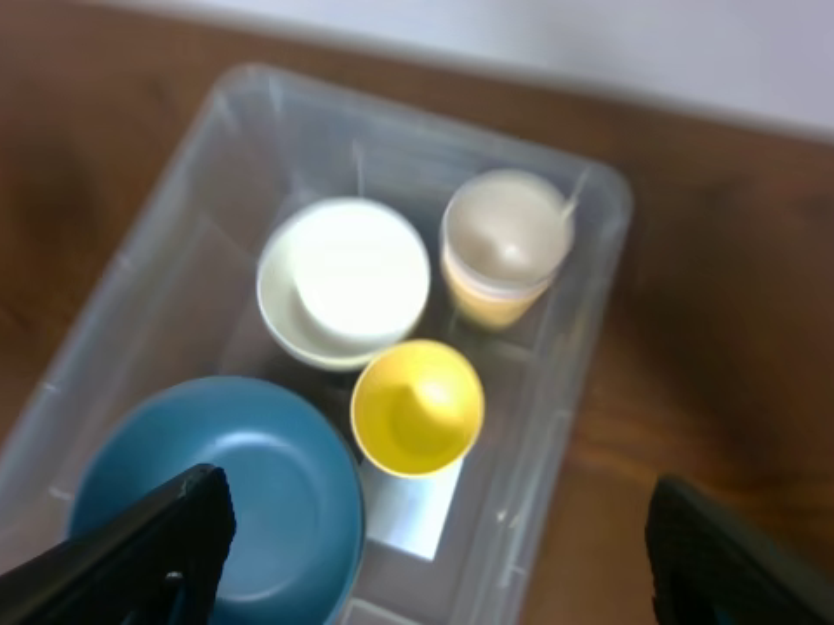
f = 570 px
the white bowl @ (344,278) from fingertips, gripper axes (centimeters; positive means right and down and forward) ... [-6, 8, 31]
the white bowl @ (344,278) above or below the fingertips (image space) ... above
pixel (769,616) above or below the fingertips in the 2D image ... below
